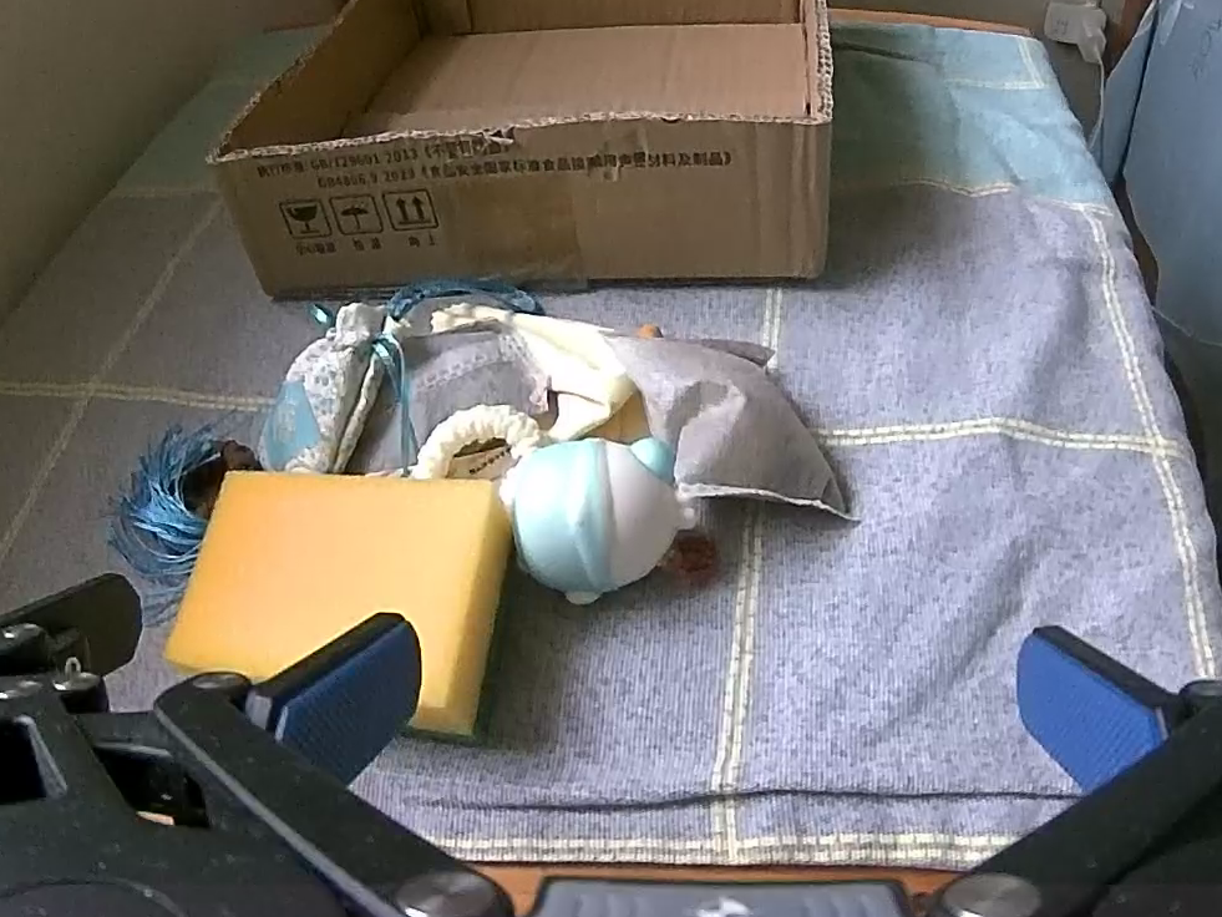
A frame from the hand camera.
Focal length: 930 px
The pale blue soft toy at (598, 512) is roughly 4.9 cm across.
In terms of distance to the camera, between the pale blue soft toy at (598, 512) and the brown cardboard box at (632, 135) the larger belongs to the brown cardboard box.
The distance from the brown cardboard box at (632, 135) to the pale blue soft toy at (598, 512) is 14.6 cm.
